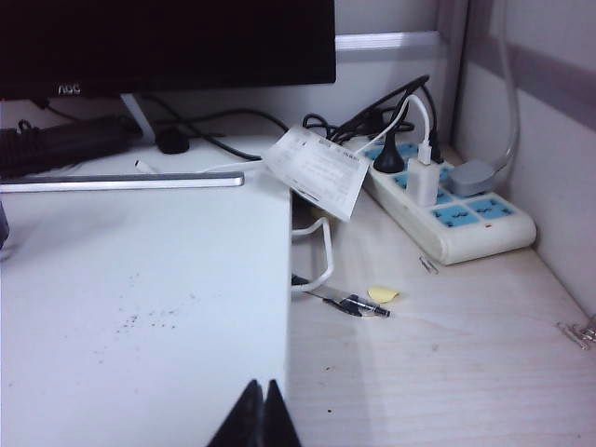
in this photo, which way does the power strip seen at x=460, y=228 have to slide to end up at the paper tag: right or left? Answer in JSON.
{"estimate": "left"}

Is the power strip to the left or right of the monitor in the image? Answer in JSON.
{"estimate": "right"}

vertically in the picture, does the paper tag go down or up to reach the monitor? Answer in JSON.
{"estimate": "up"}

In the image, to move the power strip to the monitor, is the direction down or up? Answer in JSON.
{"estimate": "up"}

